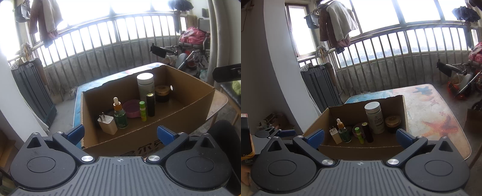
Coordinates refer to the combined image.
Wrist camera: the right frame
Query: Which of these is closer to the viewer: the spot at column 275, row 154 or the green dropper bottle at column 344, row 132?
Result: The spot at column 275, row 154 is nearer.
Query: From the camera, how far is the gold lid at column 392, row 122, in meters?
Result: It's 0.37 meters away.
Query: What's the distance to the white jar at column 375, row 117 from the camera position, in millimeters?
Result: The camera is 379 millimeters from the white jar at column 375, row 117.
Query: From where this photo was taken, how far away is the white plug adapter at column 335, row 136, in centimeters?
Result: It's roughly 40 centimeters from the lens.
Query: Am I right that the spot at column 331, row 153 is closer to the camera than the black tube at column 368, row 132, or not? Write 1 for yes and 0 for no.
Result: 1
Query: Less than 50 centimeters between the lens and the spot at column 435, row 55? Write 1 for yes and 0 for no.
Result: 0
